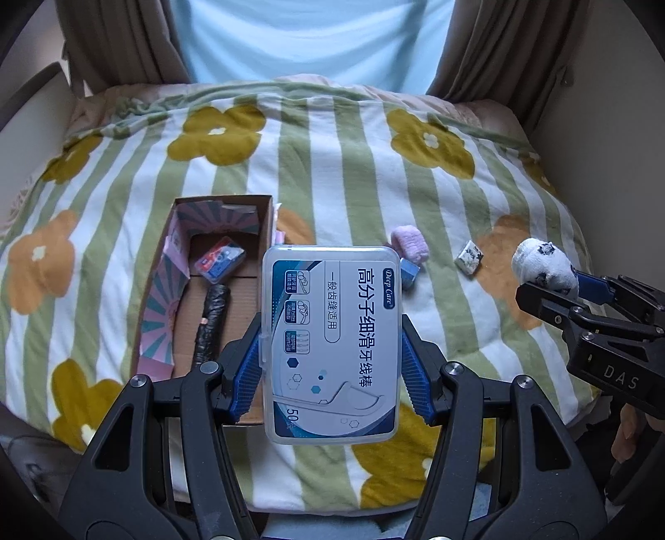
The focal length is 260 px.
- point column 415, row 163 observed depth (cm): 51.3
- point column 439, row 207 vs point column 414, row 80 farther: point column 414, row 80
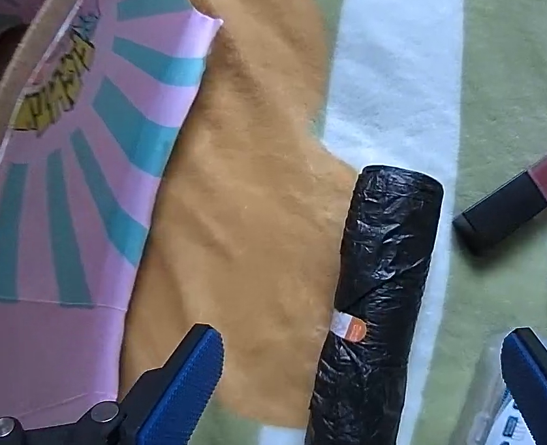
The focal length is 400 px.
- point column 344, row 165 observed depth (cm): 19.2
